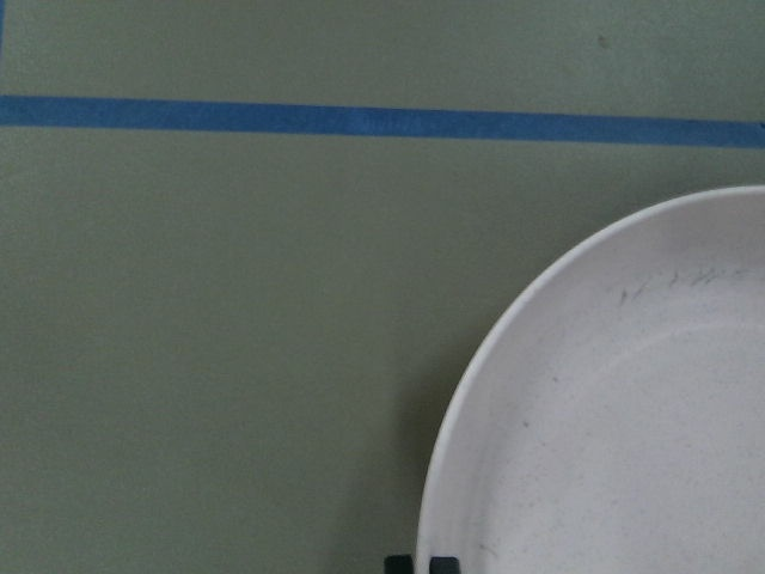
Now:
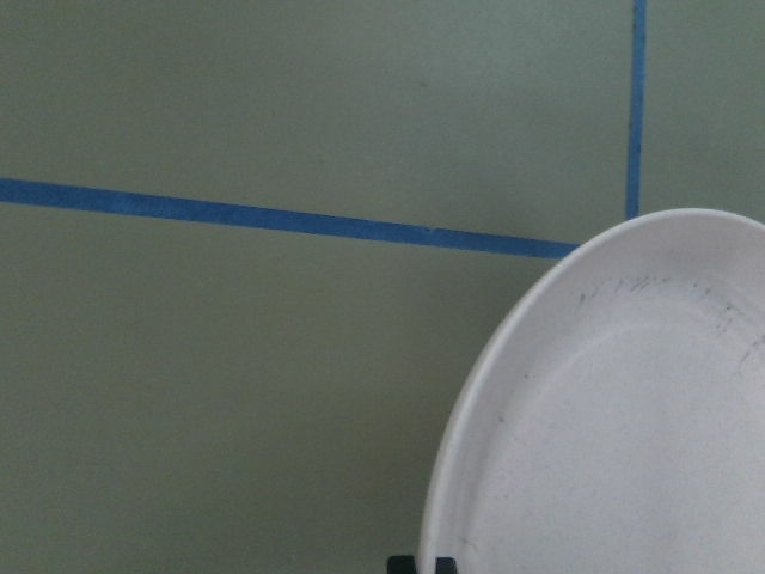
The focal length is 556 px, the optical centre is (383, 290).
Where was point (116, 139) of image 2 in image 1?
[346, 41]
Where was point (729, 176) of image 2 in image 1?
out of view
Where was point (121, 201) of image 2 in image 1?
[358, 120]
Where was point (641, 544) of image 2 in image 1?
out of view
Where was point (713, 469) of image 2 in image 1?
out of view
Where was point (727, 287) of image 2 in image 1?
out of view
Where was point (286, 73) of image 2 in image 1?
out of view
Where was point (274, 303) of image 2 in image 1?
[567, 242]
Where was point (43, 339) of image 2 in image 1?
[278, 305]
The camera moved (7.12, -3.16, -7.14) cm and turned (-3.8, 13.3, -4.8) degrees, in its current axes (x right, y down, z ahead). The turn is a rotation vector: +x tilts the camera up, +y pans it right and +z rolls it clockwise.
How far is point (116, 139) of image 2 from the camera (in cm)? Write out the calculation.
Match in image 1: (346, 41)
Lens distortion: small
With the camera's turn undone = (346, 41) rotated by (3.8, -13.3, 4.8) degrees = (233, -24)
Parallax in y = -24 − 139 = -163 px
Pixels from centre = -24 − 290 = -314 px
Depth = (focal length × move down − pixels from centre × move ahead) / parallax = (556 × (-3.16) − (-314) × (-7.14)) / (-163) = (-1756.96 − 2241.96) / (-163) = -3998.92 / (-163) = 24.5 cm
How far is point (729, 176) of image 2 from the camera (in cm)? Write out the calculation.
Match in image 1: out of view, so can't triangulate
Depth by eye ≈ 36.8 cm
